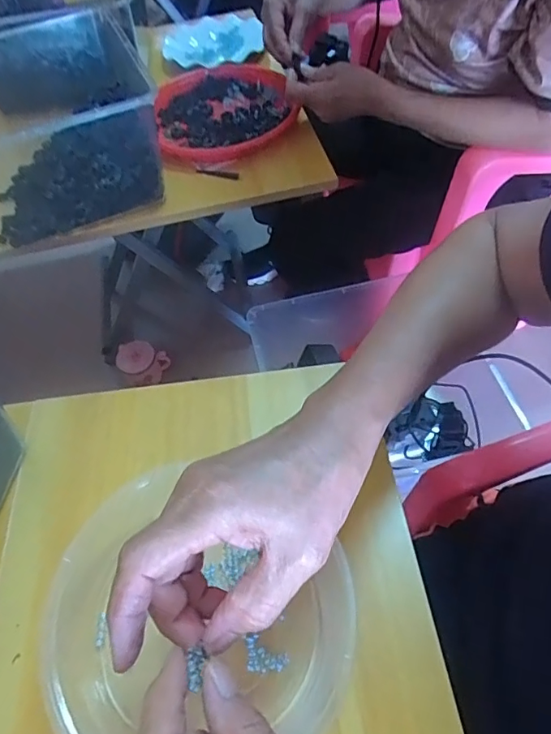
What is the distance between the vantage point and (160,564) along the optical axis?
0.694 feet

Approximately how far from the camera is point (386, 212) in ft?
2.72

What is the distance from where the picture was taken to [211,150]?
0.69m

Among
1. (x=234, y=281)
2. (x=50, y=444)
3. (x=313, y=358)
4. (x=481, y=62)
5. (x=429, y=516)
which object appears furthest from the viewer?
(x=234, y=281)

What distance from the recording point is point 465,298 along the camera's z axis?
1.067 feet

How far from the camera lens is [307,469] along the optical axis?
9.17 inches

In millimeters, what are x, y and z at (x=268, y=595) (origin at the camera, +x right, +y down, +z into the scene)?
(-3, 103, 225)

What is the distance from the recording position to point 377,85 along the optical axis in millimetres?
650

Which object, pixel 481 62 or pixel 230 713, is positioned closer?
pixel 230 713

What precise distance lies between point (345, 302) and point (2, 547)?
1.769 ft

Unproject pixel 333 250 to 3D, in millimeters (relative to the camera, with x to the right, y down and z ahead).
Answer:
(110, -220, 932)

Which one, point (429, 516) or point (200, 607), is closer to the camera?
point (200, 607)

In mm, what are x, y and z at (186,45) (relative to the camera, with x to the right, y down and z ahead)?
(-167, -603, 920)

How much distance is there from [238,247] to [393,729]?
1032mm

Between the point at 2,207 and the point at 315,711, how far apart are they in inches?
27.11

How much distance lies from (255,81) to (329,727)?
84.2 cm

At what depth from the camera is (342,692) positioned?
0.31 metres

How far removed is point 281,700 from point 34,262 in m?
1.15

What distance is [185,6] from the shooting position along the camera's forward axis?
144.1 centimetres

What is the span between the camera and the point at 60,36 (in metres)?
0.78

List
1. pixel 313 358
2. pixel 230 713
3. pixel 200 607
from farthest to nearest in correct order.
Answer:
1. pixel 313 358
2. pixel 200 607
3. pixel 230 713

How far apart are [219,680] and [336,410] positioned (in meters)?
0.13

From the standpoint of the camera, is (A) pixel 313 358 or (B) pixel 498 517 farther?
(A) pixel 313 358
